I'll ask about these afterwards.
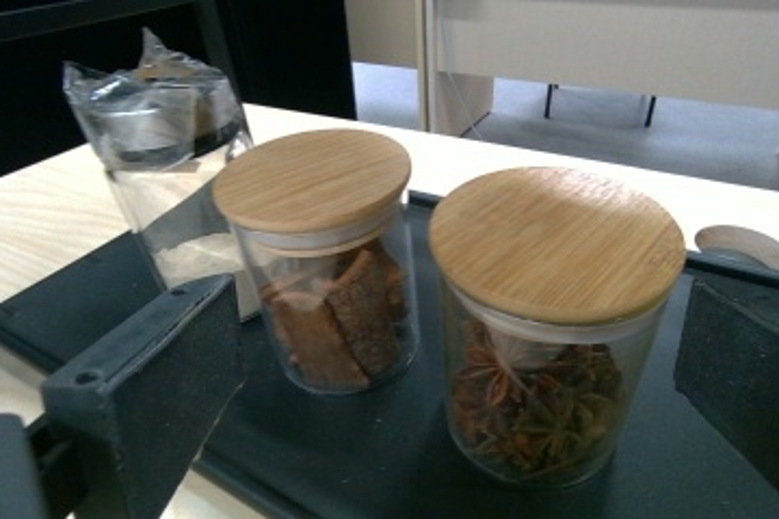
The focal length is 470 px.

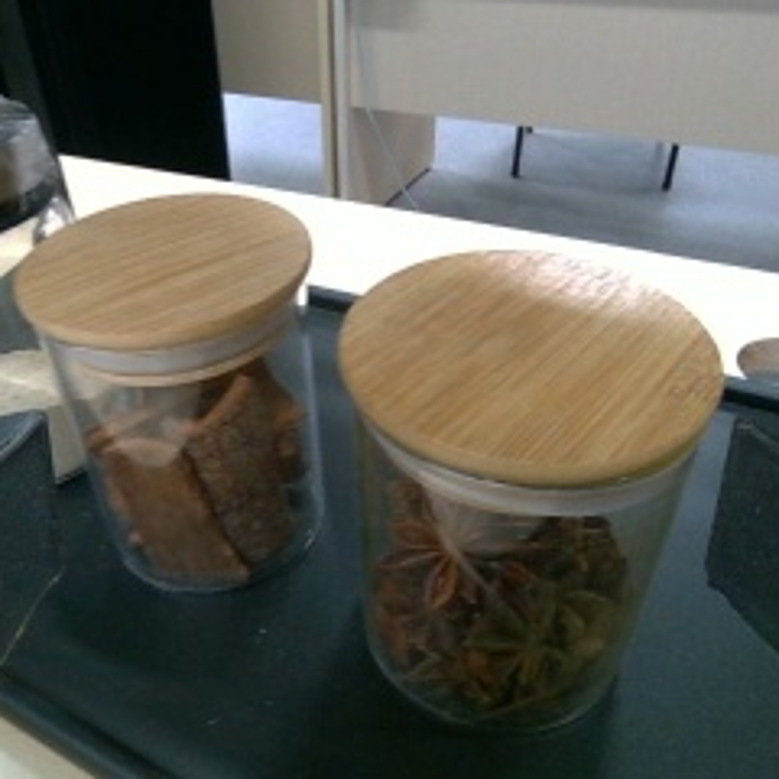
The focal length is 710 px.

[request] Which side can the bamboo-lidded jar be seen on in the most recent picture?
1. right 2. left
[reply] 1
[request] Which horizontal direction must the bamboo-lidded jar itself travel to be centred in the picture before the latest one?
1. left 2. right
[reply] 1
